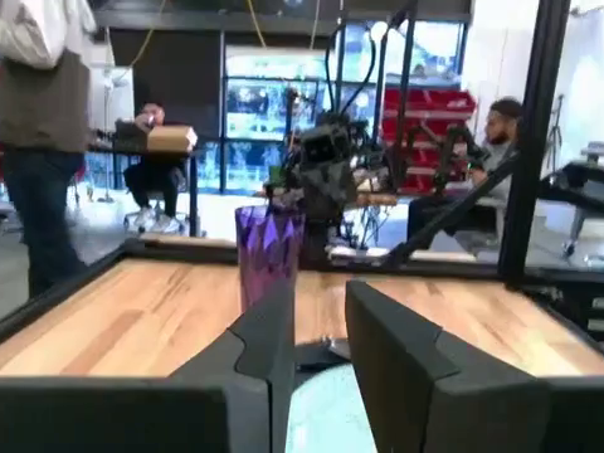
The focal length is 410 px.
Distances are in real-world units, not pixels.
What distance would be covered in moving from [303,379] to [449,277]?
17.49 inches

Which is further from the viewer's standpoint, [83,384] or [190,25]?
[190,25]

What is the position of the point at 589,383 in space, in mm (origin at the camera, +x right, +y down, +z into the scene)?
(27, 15, 39)

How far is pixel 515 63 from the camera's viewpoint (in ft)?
11.96

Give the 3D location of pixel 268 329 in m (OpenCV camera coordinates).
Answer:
(-0.006, 0.019, 0.075)

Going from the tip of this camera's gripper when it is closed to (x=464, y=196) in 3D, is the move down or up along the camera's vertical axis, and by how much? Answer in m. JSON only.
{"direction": "up", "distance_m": 0.074}

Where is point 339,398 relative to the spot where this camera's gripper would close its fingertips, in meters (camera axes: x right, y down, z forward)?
(0.028, 0.139, 0.268)

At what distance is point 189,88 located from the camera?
3488mm

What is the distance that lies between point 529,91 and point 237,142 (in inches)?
124.43

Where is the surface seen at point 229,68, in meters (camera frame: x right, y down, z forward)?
(-0.628, -1.364, 3.511)

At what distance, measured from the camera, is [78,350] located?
46.3 cm

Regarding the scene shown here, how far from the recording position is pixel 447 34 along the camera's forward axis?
3697 mm

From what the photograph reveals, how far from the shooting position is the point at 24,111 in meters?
1.41

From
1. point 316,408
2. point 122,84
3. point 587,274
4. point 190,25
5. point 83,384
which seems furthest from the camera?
point 190,25

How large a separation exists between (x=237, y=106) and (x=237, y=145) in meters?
0.34

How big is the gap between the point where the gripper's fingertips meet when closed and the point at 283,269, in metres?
0.41

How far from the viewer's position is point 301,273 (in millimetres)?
759

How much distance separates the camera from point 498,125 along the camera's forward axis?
7.529 ft

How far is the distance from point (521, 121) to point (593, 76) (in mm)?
3778

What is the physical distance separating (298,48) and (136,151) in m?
1.67

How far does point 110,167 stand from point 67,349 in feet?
12.27

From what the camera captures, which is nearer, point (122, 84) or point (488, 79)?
point (122, 84)

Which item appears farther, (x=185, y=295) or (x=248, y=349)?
(x=185, y=295)

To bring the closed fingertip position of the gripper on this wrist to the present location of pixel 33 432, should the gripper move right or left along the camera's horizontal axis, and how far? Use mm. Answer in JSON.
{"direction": "left", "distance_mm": 29}

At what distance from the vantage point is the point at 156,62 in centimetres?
341.9

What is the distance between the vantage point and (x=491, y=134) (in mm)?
2349

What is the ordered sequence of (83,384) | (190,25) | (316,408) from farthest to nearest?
(190,25) > (316,408) > (83,384)
